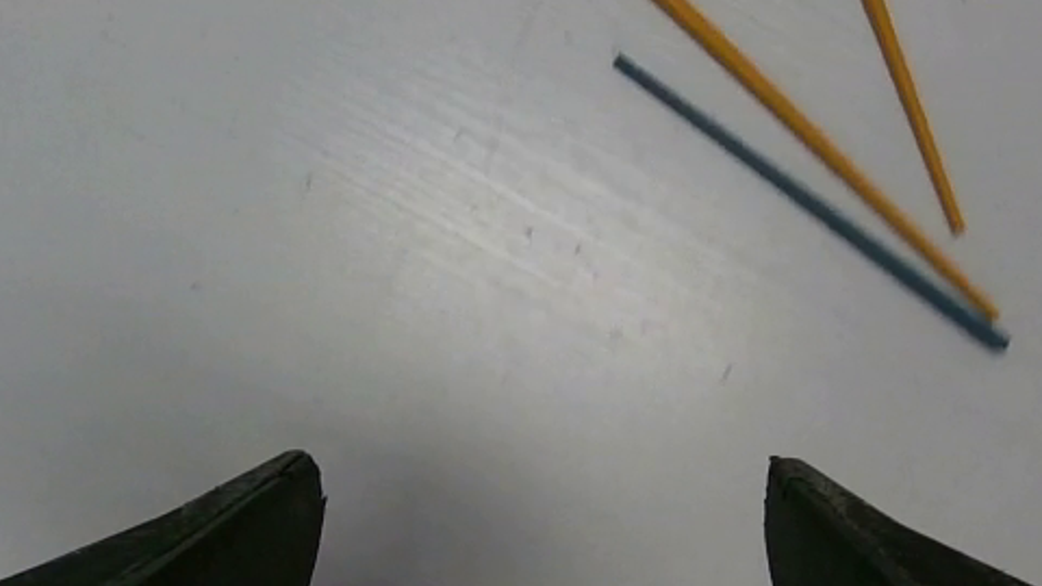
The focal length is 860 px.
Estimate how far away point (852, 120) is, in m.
0.322
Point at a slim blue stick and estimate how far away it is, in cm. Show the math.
Position in the image: (969, 320)
Opposite edges: (615, 61), (1004, 346)
Apparent size = sqrt((1004 - 615)**2 + (346 - 61)**2) = 482 px
Real size ~ 18.7 cm
Distance from the camera = focal length * real size / apparent size = 860 * 18.7 / 482 = 33.4 cm
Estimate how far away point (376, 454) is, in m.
0.302
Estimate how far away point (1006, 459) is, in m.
0.337
